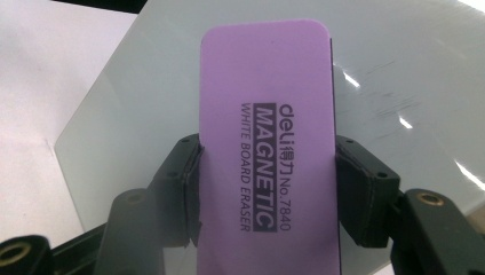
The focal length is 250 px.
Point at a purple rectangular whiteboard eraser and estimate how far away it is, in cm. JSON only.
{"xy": [268, 181], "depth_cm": 8.5}
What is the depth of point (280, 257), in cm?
8.3
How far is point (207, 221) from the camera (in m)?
0.088
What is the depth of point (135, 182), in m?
0.170
